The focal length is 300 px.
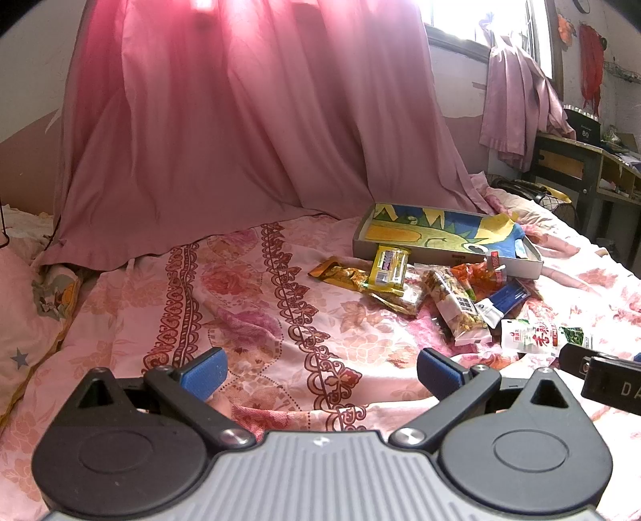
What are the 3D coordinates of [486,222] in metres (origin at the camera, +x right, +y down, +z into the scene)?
(0.405, -0.139, 0.649)

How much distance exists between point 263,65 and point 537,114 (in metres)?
0.979

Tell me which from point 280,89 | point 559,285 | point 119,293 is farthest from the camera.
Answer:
point 280,89

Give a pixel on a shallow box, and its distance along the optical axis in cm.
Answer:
(445, 256), 47.6 cm

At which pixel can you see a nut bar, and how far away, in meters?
[452,310], 0.361 meters

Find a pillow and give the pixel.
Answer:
(24, 313)

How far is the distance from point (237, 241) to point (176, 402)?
1.757 feet

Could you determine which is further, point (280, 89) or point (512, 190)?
point (512, 190)

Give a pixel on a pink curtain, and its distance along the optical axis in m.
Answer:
[240,120], 0.624 m

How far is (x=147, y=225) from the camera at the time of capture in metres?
0.568

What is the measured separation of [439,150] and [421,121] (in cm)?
9.8

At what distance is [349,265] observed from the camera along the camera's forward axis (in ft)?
1.669

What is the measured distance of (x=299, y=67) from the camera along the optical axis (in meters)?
0.607

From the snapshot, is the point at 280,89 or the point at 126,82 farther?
the point at 280,89

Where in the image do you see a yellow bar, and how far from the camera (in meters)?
(390,267), 0.447 meters

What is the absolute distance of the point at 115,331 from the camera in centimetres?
32.5

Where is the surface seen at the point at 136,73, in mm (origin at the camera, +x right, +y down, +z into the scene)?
(-398, -436, 426)

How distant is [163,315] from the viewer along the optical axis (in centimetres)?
37.9

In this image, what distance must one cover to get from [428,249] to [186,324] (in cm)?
39.6

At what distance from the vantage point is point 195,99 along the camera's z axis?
576mm

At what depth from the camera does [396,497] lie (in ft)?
0.137

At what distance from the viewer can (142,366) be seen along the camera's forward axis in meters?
0.273
